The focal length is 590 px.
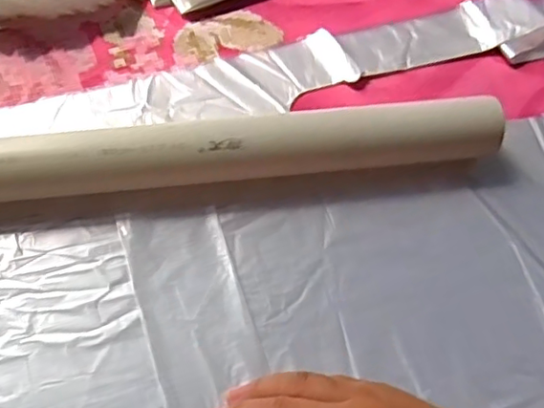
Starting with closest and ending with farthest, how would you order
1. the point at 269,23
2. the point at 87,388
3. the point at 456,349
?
the point at 87,388 → the point at 456,349 → the point at 269,23

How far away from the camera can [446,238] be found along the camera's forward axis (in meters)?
0.385

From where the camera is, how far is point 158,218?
0.364 m

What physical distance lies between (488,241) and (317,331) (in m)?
0.127

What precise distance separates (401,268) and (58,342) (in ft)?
0.690

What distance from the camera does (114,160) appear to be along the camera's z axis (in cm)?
34.1

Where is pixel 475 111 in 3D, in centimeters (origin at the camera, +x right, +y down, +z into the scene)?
(12.4, -5.7, 38.4)

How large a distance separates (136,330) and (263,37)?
0.766 feet

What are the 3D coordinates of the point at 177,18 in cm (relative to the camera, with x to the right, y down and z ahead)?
(-7.1, -13.7, 43.7)

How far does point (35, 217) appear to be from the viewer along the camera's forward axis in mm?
354

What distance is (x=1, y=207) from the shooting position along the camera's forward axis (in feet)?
1.152

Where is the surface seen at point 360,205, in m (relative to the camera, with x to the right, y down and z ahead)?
(0.056, 0.002, 0.387)

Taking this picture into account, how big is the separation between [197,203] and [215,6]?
163mm

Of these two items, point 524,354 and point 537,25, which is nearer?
point 524,354

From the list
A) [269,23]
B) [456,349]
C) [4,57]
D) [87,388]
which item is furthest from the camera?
[269,23]

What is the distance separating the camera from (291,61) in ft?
1.417

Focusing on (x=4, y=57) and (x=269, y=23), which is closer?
(x=4, y=57)

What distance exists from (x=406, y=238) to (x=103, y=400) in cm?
20.9

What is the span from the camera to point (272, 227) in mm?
375

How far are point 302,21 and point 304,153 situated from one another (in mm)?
133

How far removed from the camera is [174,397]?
321 millimetres

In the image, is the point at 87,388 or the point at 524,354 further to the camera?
the point at 524,354

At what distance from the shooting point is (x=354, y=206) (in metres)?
0.387
